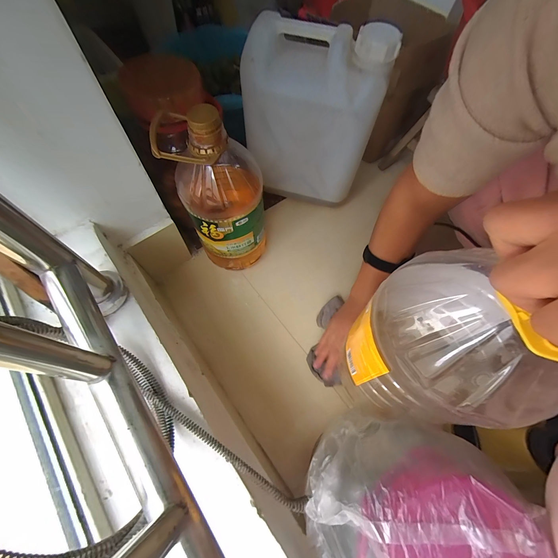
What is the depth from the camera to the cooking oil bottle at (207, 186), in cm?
47.0
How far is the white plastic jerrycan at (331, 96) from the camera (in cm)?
53.4
